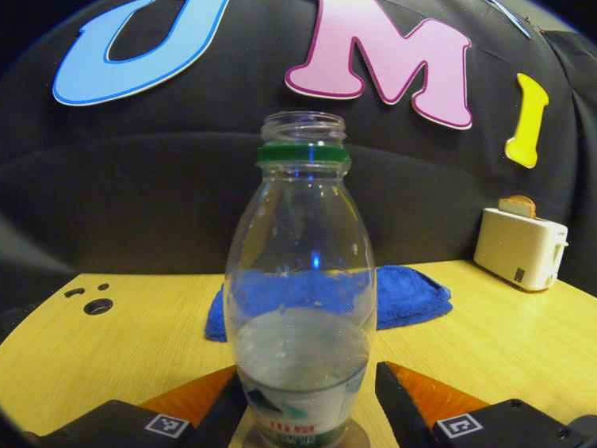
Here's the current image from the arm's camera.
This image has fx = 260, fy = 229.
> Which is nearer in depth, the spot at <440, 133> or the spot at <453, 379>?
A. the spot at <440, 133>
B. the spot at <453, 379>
B
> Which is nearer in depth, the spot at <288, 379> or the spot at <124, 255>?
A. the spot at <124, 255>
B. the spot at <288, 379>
B
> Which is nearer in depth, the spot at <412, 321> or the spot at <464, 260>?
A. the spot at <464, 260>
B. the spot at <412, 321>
B
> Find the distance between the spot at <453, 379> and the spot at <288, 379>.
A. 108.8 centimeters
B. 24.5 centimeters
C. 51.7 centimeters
B
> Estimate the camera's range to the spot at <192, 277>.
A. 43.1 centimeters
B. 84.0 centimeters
A
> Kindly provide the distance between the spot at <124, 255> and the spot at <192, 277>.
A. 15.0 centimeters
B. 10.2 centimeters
A
